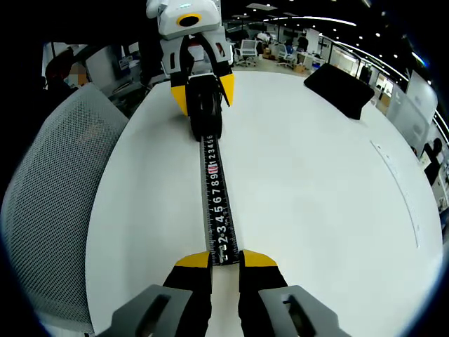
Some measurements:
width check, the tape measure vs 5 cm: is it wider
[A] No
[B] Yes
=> [A] No
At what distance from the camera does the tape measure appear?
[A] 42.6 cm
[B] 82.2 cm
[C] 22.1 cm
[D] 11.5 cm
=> [D] 11.5 cm
